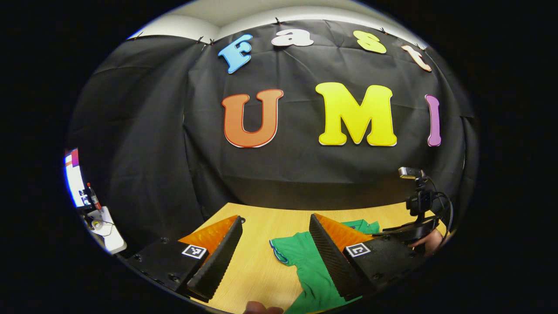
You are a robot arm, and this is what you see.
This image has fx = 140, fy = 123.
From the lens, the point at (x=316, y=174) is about 56 cm away.
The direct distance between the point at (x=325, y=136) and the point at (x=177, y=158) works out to 77 cm.
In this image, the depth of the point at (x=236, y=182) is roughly 66 cm.
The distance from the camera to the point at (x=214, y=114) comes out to 65 cm.
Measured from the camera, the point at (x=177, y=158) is 63 cm away.
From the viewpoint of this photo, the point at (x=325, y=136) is 53 cm away.
